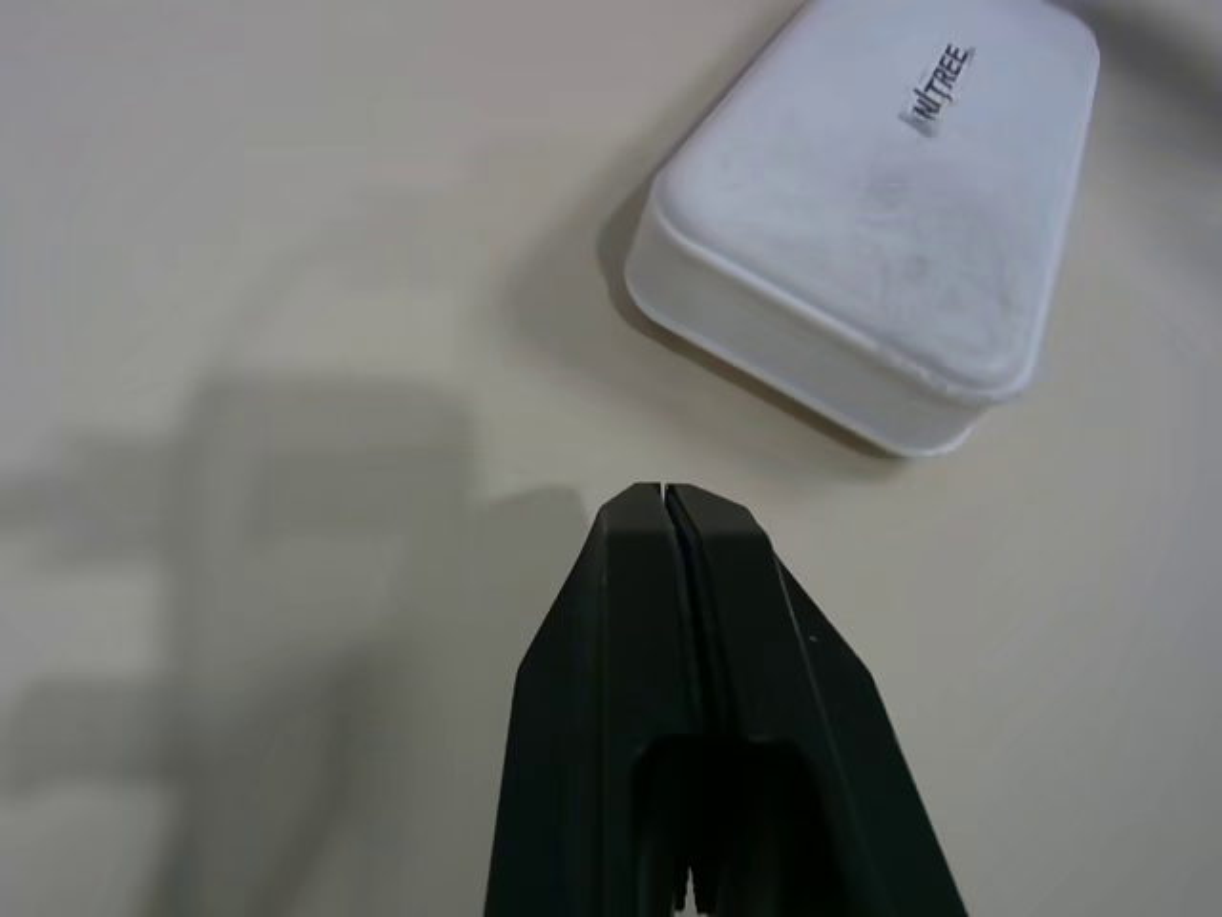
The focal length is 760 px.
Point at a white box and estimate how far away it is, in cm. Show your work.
Position in the image: (850, 234)
Opposite edges: (695, 133), (1058, 258)
Span in the image = √((1058 − 695)² + (258 − 133)²) = 384 px
Actual span ≈ 7.1 cm
Depth = focal length × actual span ÷ span in the image = 760 × 7.1 ÷ 384 = 14.1 cm
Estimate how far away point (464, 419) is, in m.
0.132
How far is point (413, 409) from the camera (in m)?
0.130
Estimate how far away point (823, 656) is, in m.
0.066
